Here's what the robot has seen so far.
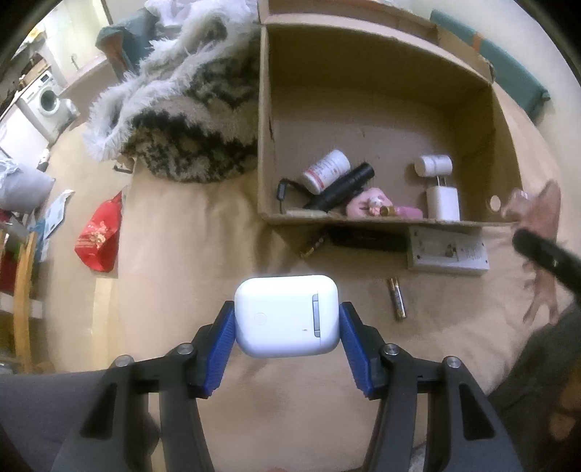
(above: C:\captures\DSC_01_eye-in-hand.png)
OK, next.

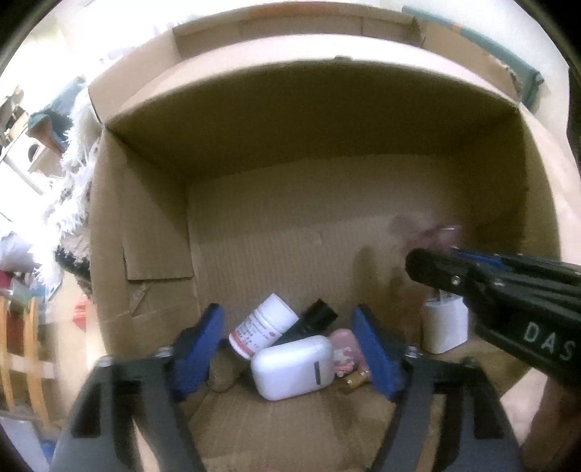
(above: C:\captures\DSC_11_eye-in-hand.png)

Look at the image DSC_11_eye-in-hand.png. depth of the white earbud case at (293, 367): 0.121 metres.
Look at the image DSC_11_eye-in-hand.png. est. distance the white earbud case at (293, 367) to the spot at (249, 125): 0.144 metres.
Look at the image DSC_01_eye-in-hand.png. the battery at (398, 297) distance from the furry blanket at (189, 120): 0.275 metres.
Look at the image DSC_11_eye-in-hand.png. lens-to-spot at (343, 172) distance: 0.171 metres.
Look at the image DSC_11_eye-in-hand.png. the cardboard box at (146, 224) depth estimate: 0.114 metres.
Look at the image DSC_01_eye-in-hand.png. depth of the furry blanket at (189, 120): 0.189 metres.
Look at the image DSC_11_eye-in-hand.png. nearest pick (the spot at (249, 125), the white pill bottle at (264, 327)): The spot at (249, 125).
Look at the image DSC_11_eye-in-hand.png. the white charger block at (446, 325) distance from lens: 0.134 metres.
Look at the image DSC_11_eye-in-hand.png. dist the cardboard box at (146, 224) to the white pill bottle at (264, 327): 0.099 metres.
